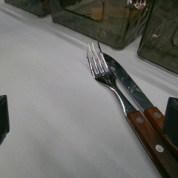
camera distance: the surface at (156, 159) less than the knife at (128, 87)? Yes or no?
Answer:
Yes
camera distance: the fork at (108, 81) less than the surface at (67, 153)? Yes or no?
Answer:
No
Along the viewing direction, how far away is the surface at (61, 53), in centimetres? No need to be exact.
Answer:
About 23 centimetres
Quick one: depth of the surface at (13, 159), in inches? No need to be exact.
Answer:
About 5 inches
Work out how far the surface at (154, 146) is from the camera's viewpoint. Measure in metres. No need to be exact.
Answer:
About 0.13 metres
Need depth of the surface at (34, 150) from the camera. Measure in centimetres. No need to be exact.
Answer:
About 13 centimetres
